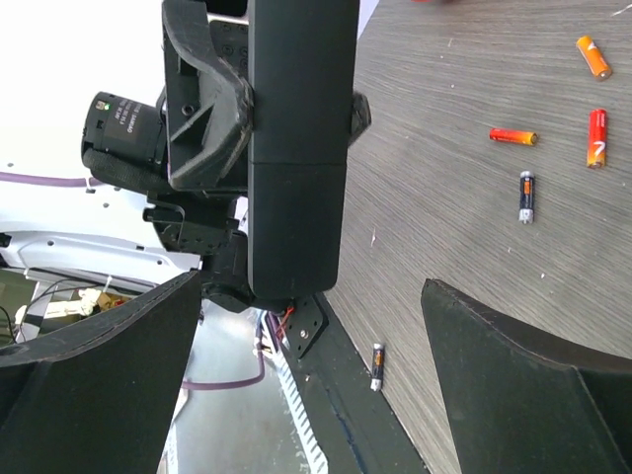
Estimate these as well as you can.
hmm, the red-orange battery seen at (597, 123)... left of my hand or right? The red-orange battery seen at (597, 123) is positioned to the gripper's right.
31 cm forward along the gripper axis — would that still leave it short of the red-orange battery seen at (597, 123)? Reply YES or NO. NO
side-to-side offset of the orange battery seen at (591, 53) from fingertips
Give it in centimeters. With respect to the gripper tips, the lateral displacement of the orange battery seen at (591, 53) is 20.9 cm right.
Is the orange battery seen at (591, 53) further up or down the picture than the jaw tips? In the picture, the orange battery seen at (591, 53) appears further up.
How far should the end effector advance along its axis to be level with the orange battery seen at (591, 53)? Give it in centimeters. In the gripper's forward direction, the gap from the tips to the orange battery seen at (591, 53) measures 21.1 cm.
